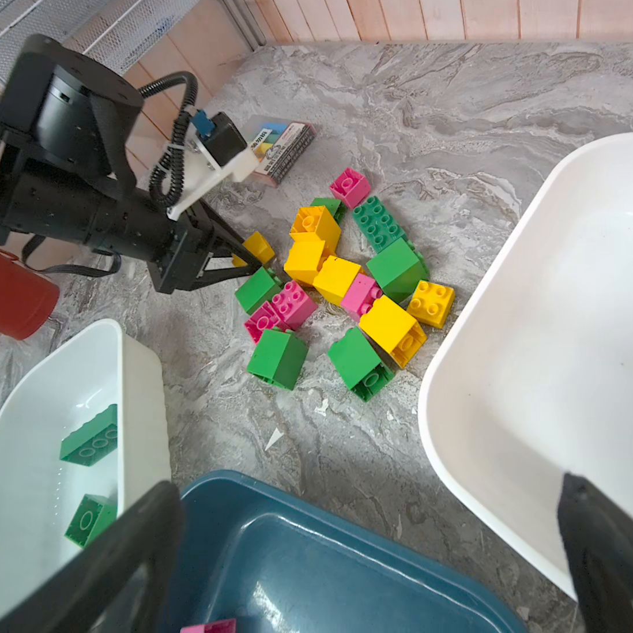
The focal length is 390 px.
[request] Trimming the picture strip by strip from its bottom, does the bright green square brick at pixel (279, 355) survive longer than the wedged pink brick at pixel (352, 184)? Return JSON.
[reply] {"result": "no"}
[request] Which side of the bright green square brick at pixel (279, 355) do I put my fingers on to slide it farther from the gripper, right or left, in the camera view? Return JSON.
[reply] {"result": "right"}
